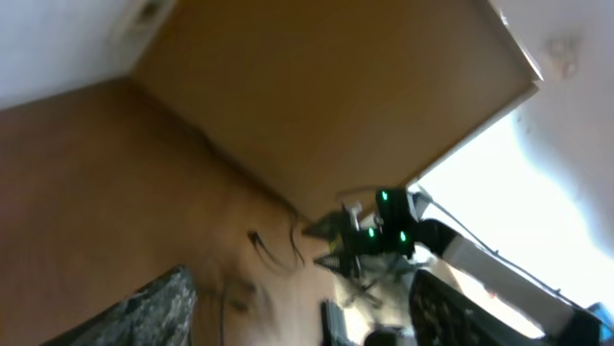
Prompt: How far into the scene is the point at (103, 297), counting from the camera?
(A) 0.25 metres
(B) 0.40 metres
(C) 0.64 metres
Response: (B)

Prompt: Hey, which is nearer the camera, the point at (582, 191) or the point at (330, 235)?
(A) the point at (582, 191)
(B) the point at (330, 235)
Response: (B)

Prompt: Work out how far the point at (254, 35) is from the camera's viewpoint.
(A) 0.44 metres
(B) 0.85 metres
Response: (B)

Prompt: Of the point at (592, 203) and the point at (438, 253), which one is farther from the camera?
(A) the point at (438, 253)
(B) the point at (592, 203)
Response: (B)

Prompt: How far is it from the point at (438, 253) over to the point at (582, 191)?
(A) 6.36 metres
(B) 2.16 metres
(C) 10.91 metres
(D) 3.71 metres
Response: (B)

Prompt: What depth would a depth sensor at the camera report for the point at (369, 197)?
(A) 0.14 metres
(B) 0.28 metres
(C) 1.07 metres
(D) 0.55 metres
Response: (C)

